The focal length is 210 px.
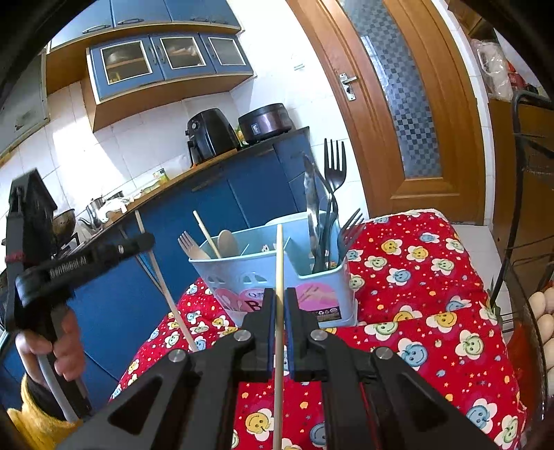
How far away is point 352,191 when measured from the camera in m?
1.404

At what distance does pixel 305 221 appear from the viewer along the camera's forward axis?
0.245 metres

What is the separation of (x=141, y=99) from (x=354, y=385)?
128.2 centimetres

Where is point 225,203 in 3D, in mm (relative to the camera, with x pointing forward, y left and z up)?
(843, 212, 152)

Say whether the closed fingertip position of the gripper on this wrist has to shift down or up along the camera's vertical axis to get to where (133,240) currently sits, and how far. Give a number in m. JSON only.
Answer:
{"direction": "up", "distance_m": 0.037}

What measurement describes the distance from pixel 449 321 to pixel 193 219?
774mm

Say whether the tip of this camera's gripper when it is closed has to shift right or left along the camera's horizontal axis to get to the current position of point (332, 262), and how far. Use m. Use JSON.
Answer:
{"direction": "right", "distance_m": 0.064}

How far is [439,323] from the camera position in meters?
0.172

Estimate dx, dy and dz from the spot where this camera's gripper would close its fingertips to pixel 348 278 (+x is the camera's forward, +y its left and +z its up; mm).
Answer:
(99, -78, -6)

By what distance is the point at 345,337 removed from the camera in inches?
8.65

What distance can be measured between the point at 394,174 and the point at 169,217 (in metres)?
1.240

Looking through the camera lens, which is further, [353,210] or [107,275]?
[353,210]

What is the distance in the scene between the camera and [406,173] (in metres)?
1.093

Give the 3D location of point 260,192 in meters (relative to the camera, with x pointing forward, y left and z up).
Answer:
(0.998, 0.084, 0.229)

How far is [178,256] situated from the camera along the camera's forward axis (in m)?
0.690

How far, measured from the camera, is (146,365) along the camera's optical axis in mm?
282

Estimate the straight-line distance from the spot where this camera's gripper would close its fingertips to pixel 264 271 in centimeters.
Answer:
9.0

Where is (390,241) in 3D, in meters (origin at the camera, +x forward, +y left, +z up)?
(0.341, -0.201, -0.002)

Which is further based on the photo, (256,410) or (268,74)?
(268,74)

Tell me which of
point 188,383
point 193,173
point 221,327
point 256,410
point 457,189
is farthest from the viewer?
point 457,189

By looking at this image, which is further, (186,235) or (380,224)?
(380,224)

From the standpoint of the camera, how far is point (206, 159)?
39.78 inches

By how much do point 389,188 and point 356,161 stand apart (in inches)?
10.75

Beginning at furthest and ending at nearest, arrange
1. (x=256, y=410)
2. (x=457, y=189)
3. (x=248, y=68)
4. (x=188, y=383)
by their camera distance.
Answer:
(x=248, y=68) → (x=457, y=189) → (x=256, y=410) → (x=188, y=383)

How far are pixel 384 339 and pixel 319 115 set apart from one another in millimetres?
1372

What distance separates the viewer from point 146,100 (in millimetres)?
808

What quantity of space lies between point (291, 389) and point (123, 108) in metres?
1.284
